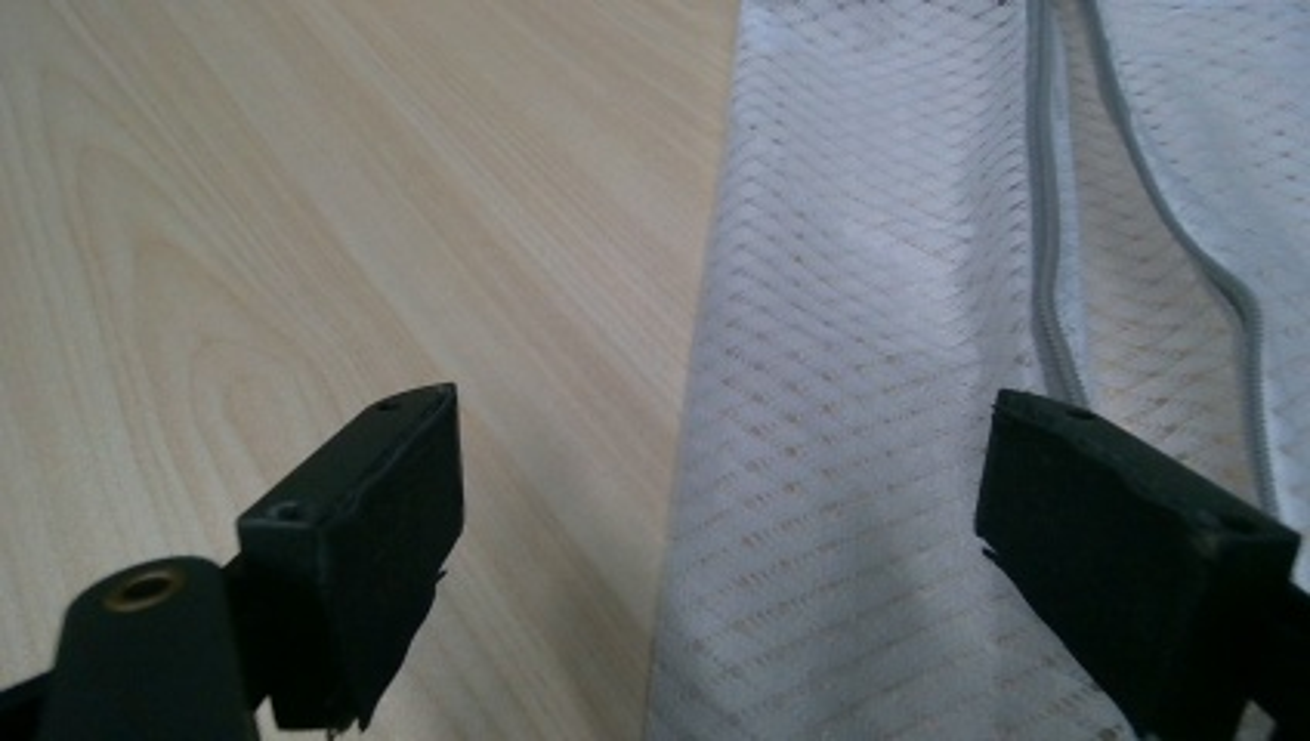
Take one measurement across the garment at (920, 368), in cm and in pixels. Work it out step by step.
Physical size ≈ 12.3 cm
Opposite edges: (693, 368), (1296, 368)
Apparent size = 1296 - 693 = 603 px
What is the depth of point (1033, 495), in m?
0.081
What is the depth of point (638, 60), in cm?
19.1
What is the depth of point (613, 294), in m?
0.151
